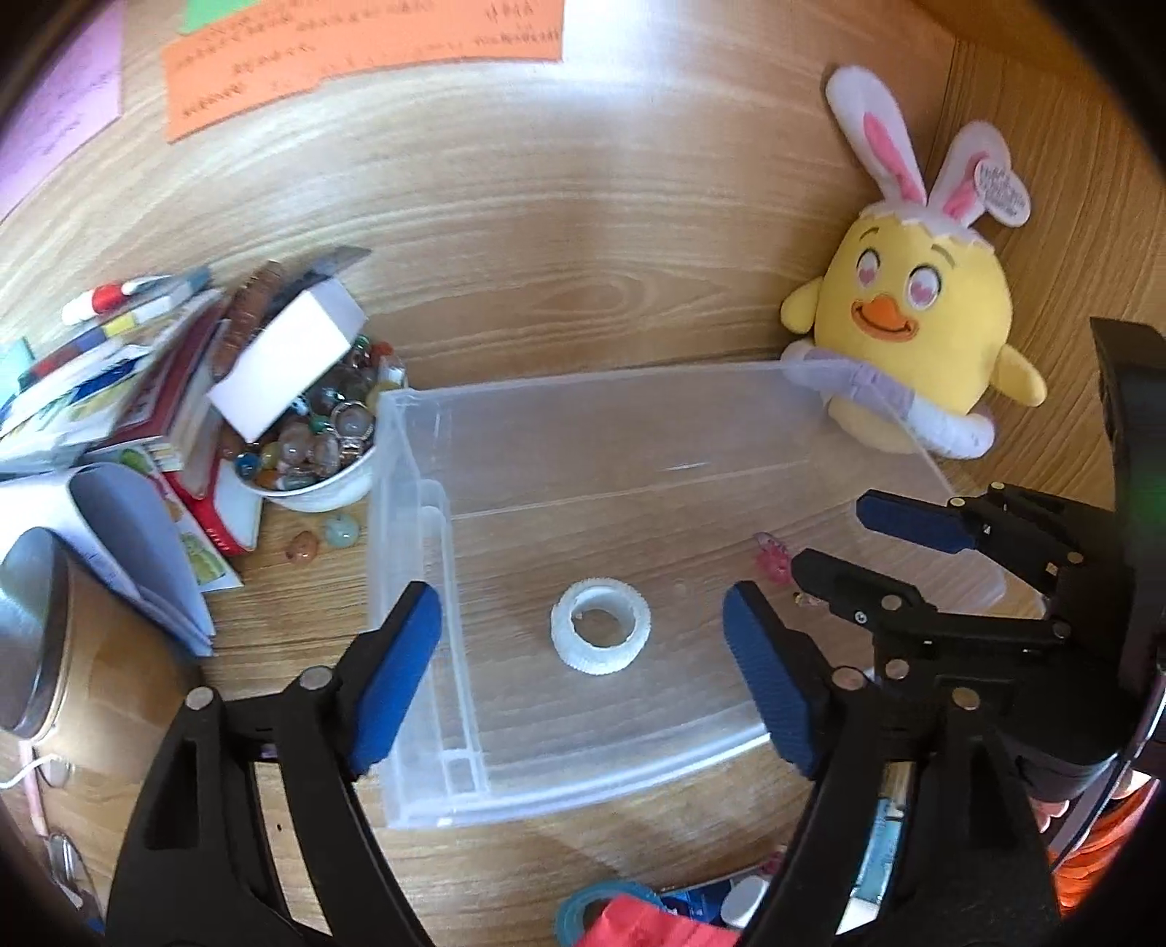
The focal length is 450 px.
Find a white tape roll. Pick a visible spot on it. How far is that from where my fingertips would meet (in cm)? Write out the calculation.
Where the fingertips would meet: pixel (582, 587), depth ~ 13.1 cm
White tape roll: pixel (613, 596), depth ~ 17.8 cm
Ahead = object depth - fingertip depth = 17.8 - 13.1 = 4.7 cm
Right of the fingertips ~ 1.3 cm
Down from the fingertips ~ 1.7 cm
Total distance = sqrt(ahead**2 + right**2 + down**2) = sqrt(4.7**2 + 1.3**2 + 1.7**2) = 5.2 cm
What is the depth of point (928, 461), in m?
0.182
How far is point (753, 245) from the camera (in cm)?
27.2
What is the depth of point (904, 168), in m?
0.191
